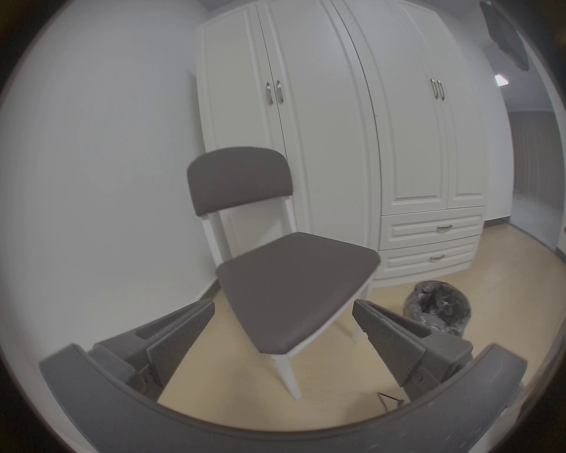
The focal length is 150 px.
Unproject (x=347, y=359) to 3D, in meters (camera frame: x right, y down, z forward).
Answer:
(0.254, 0.518, 0.453)

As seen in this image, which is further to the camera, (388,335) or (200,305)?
(200,305)

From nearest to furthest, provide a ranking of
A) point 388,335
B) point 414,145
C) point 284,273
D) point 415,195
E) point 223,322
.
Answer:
1. point 388,335
2. point 284,273
3. point 414,145
4. point 415,195
5. point 223,322

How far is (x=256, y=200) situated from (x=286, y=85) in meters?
0.525

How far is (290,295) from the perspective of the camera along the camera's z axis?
0.296m

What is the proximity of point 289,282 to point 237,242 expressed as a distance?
0.543 meters

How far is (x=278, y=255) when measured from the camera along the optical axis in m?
0.475

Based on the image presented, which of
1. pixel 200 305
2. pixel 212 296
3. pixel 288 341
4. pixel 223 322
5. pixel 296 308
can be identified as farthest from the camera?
pixel 212 296

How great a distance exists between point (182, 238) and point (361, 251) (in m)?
0.824

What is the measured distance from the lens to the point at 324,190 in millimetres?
644

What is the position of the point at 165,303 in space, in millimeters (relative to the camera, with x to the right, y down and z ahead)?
(-546, 358, 561)

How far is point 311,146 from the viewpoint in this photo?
1.936 ft

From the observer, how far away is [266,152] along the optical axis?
0.545m

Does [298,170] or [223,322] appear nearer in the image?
[298,170]

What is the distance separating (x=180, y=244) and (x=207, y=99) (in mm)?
762

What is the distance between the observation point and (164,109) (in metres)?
0.539

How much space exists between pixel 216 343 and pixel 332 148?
3.397 ft

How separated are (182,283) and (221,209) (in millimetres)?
534

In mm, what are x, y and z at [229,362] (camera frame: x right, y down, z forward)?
(-227, 580, 500)

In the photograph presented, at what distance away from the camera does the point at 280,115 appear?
0.564 meters

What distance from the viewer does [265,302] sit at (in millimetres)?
287

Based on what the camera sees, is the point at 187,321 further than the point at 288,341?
No

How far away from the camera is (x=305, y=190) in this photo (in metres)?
0.660
